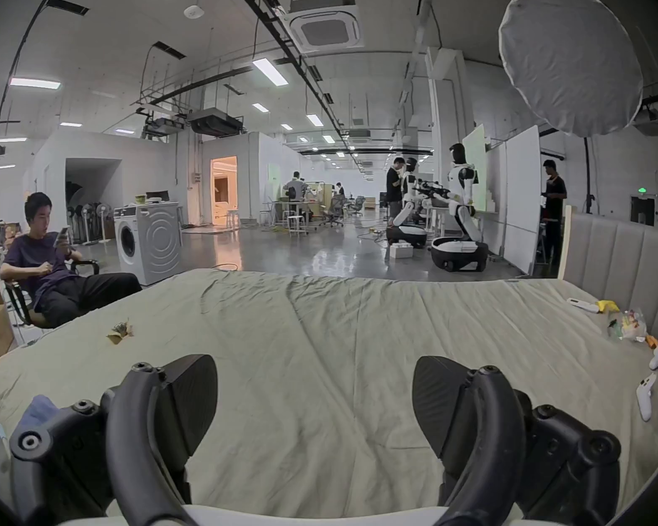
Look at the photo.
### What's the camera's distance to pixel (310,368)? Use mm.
around 465mm

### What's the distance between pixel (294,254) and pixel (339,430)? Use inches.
around 138.1in

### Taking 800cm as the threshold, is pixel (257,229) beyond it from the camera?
no

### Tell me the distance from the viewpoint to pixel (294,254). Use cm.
around 375.1cm

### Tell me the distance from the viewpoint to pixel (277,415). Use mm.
around 336mm

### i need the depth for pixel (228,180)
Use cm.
around 683.7cm

